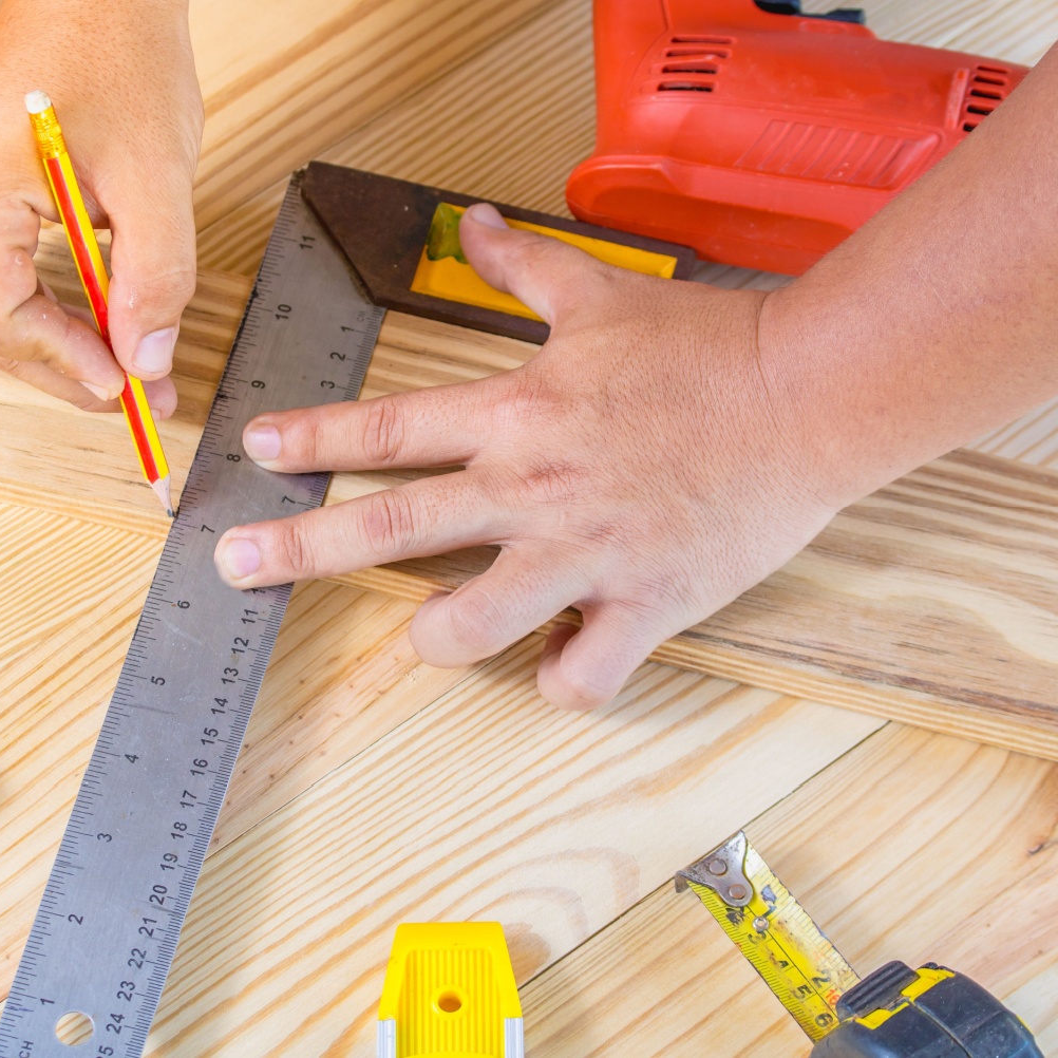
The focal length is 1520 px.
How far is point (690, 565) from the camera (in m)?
0.491
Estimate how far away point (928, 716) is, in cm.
50.9
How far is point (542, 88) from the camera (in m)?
0.602
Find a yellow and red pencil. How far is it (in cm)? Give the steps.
Position in the image: (95, 284)
Edge pixels: (35, 92), (173, 517)
Size in the image = sqrt((173 - 35)^2 + (517 - 92)^2) = 447 px
Physical size ≈ 12.8 cm
Depth = focal length * physical size / size in the image = 1520 * 12.8 / 447 = 43.5 cm
